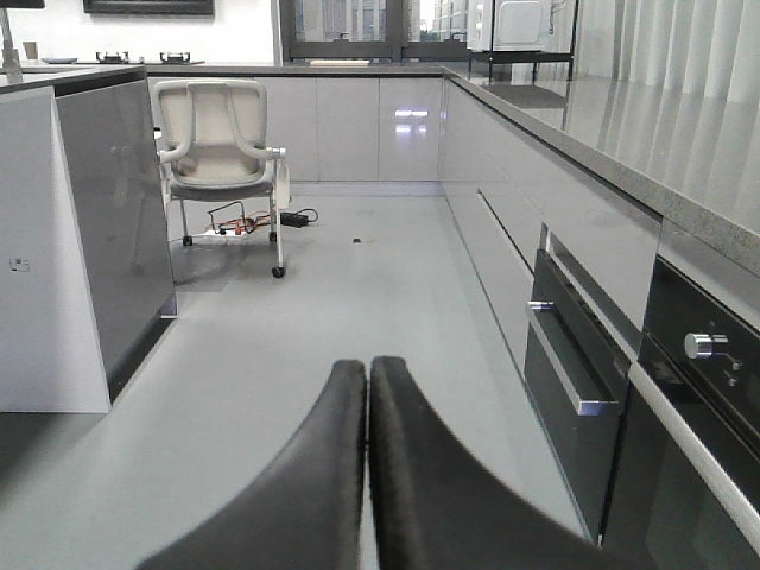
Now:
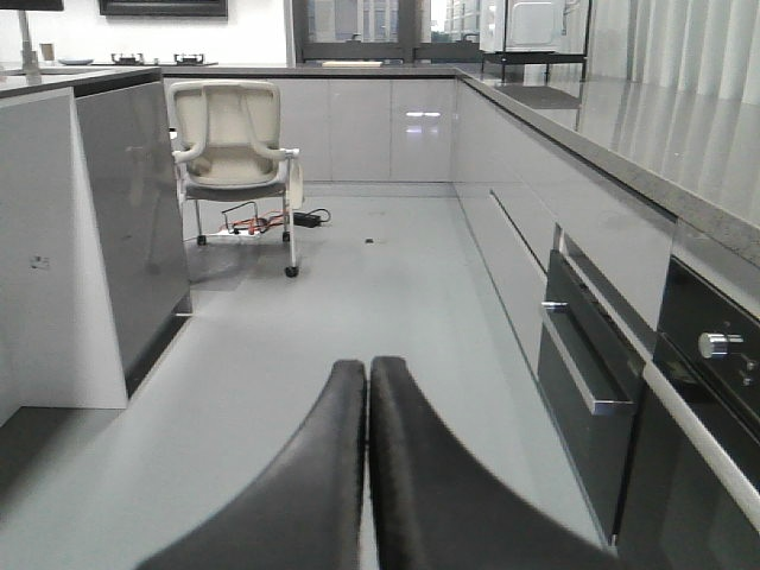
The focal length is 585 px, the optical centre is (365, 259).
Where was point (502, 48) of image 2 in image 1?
[490, 47]
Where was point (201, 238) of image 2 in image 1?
[187, 238]
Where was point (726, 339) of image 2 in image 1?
[711, 339]
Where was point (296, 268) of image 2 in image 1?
[283, 269]
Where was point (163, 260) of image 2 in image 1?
[147, 261]
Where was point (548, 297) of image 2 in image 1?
[534, 297]
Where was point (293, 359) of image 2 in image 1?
[280, 360]
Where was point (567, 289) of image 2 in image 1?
[553, 288]
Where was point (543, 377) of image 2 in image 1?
[530, 377]
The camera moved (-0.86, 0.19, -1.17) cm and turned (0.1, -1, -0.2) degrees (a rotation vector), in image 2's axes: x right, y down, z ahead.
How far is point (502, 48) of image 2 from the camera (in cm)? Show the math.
Match in image 1: (490, 47)
Lens distortion: small
With the camera's turn undone = (490, 47) rotated by (-0.1, 1, 0.2) degrees = (501, 48)
Disparity in x = 501 − 502 = -1 px, too small to triangulate
Depth by eye ≈ 256.5 cm
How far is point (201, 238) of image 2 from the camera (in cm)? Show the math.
Match in image 1: (187, 238)
Lens distortion: small
With the camera's turn undone = (187, 238) rotated by (-0.1, 1, 0.2) degrees = (198, 239)
Disparity in x = 198 − 201 = -3 px, too small to triangulate
Depth by eye ≈ 308.7 cm
